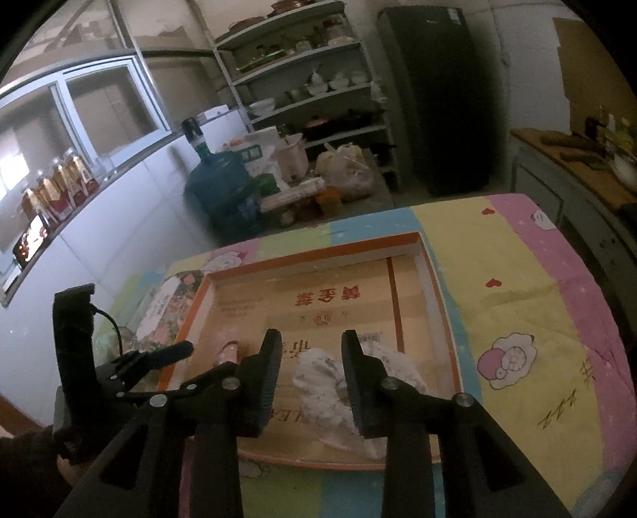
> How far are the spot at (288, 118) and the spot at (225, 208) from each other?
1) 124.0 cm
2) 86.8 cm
1
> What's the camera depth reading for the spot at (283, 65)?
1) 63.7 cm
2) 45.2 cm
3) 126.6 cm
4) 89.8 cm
3
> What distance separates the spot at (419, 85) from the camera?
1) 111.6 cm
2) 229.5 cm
1
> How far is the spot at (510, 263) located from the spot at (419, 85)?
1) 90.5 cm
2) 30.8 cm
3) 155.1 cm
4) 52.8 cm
3
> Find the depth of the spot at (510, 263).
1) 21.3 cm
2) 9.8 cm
1
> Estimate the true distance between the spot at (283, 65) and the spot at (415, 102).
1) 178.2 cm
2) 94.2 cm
2
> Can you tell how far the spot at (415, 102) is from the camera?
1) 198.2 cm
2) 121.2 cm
2
